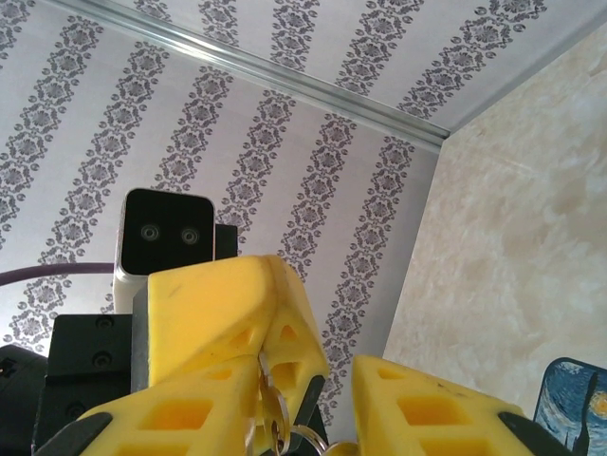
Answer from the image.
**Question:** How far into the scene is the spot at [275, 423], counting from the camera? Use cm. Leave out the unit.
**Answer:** 10.7

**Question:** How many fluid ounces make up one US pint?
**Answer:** 16 fluid ounces

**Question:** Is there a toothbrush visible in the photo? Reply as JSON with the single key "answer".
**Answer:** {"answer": "no"}

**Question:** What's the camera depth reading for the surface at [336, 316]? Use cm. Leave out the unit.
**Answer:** 72.6

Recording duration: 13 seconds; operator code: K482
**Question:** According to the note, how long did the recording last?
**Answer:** The recording lasted 13 seconds.

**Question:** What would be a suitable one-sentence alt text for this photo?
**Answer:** A yellow robotic gripper with small shiny metal pieces is seen in front of a wall with ornate patterned stripes.

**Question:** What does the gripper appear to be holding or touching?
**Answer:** Small shiny metal pieces, including a ring

